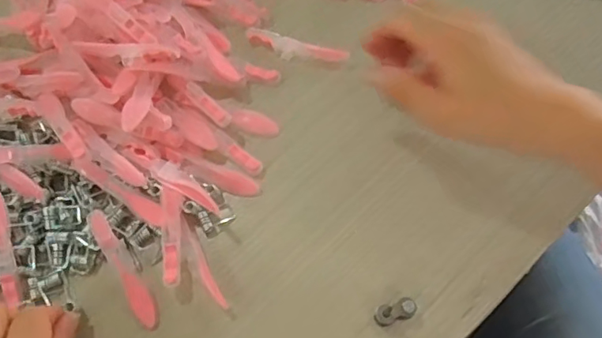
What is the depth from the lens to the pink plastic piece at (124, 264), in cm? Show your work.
Edges: (93, 210), (154, 328)
Actual size across the view ≈ 8.3 cm
Apparent size = √((154 - 93)² + (328 - 210)²) = 133 px
Focal length ≈ 530 px
Depth = focal length × actual size / apparent size = 530 × 8.3 / 133 = 33.1 cm
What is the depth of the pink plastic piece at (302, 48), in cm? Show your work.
Edges: (246, 32), (346, 59)
Actual size across the view ≈ 7.9 cm
Apparent size = √((346 - 246)² + (59 - 32)²) = 104 px
Depth = focal length × actual size / apparent size = 530 × 7.9 / 104 = 40.3 cm
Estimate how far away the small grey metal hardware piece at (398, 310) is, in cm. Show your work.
Edges: (374, 319), (416, 304)
Actual size across the view ≈ 2.6 cm
Apparent size = √((416 - 374)² + (319 - 304)²) = 45 px
Depth = focal length × actual size / apparent size = 530 × 2.6 / 45 = 30.6 cm
